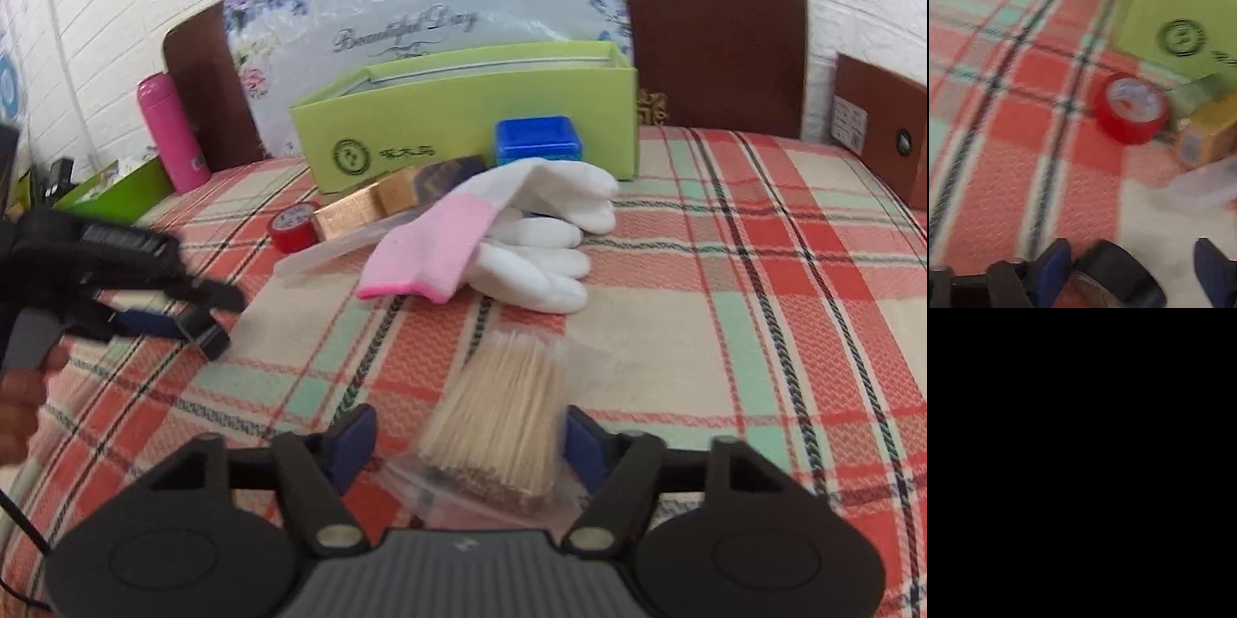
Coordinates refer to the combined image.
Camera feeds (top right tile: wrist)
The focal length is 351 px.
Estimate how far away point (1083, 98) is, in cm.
22.5
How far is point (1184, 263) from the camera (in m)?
0.184
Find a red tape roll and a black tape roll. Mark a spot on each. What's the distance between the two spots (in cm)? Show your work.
Red tape roll: pixel (1131, 108), depth ≈ 21.2 cm
Black tape roll: pixel (1122, 281), depth ≈ 12.7 cm
Gap across the image ≈ 7.8 cm
Depth gap = 21.2 - 12.7 = 8.5 cm
Total distance = √(gap across the image² + depth gap²) = √(7.8² + 8.5²) = 11.5 cm
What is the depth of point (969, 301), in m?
0.089
